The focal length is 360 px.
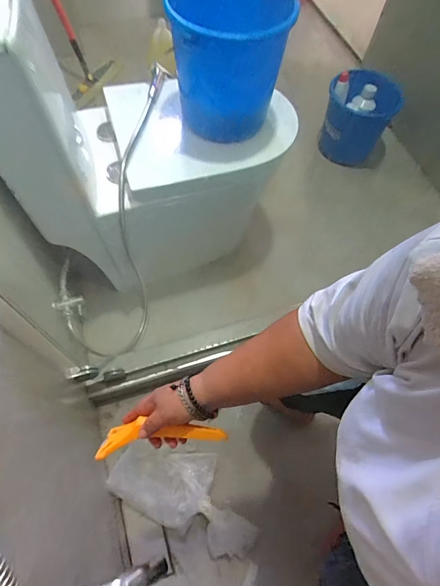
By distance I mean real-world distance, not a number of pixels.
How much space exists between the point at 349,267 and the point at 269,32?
827 mm

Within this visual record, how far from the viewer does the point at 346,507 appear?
289 millimetres

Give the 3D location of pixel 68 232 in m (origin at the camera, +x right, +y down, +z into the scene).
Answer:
(-0.354, -0.142, 0.847)

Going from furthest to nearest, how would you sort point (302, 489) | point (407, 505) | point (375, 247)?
point (375, 247)
point (302, 489)
point (407, 505)

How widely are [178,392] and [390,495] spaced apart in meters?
0.262

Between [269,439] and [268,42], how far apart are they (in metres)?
0.914

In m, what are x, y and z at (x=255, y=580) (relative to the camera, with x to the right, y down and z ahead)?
(0.084, 0.688, 0.868)

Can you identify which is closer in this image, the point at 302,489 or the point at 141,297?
the point at 302,489

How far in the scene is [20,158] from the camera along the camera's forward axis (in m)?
0.651

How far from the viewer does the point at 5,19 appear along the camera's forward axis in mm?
525

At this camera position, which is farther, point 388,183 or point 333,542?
point 388,183

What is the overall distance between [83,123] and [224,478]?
100.9cm

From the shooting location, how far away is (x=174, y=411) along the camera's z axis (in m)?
0.447

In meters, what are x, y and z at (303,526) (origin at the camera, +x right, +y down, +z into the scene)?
(0.211, 0.585, 0.912)

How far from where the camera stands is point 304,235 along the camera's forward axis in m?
1.251

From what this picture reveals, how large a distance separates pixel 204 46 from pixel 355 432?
0.725 m

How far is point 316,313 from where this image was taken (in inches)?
15.56

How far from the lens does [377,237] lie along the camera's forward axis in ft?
4.268

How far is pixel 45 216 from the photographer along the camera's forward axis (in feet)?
2.587

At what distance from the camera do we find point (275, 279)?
1255 millimetres

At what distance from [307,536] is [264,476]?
0.167m

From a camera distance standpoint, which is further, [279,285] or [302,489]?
[279,285]

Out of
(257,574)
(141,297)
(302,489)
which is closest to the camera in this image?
(257,574)
